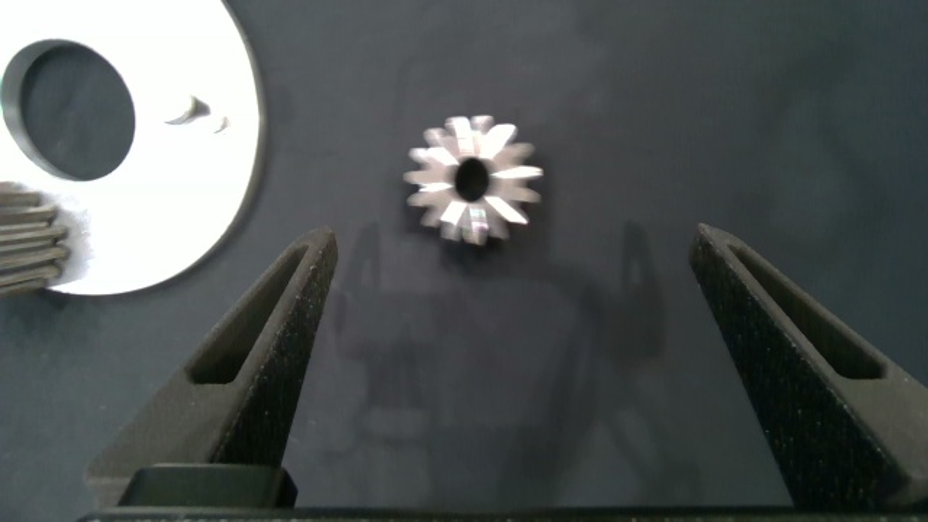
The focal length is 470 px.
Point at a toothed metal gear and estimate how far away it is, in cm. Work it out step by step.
Pixel: (471, 179)
Opposite edges: (473, 118), (473, 242)
Span in the image = 242 − 118 = 124 px
Physical span ≈ 4.1 cm
Depth = focal length × physical span ÷ span in the image = 470 × 4.1 ÷ 124 = 15.5 cm
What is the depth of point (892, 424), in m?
0.069
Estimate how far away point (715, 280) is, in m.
0.114
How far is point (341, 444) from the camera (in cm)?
19.8
